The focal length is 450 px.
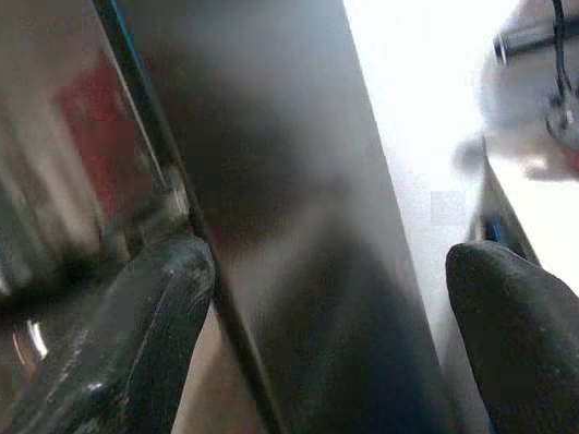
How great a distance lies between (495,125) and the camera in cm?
60.5

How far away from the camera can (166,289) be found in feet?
0.244

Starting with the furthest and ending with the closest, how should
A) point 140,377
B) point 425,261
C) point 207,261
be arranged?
point 425,261
point 207,261
point 140,377

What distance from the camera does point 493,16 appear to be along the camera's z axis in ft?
1.831

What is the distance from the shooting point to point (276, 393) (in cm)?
19.0

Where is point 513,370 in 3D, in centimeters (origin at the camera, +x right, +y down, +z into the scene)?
(3.7, 2.5, 7.2)

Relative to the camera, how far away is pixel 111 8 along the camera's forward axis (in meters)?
0.139

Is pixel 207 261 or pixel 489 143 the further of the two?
pixel 489 143

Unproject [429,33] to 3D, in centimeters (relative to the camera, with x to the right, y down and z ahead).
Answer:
(19.0, -24.9, 58.8)

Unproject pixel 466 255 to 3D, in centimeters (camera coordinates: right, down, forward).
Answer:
(3.8, 0.8, 9.4)

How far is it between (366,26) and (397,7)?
47 millimetres

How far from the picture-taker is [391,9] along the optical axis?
58.9 centimetres

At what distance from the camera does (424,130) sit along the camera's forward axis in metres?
0.635

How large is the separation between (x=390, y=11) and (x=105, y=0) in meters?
0.538

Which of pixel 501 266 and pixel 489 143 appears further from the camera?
pixel 489 143

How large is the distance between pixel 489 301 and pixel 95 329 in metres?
0.068

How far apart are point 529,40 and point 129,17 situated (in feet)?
1.422

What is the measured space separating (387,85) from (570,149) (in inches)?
10.55

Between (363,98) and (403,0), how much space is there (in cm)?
14.1

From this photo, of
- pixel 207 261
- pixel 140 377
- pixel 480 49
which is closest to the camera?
pixel 140 377

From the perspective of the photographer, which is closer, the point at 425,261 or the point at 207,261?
the point at 207,261

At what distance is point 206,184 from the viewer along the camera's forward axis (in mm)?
169

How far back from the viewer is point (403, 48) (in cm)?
60.3
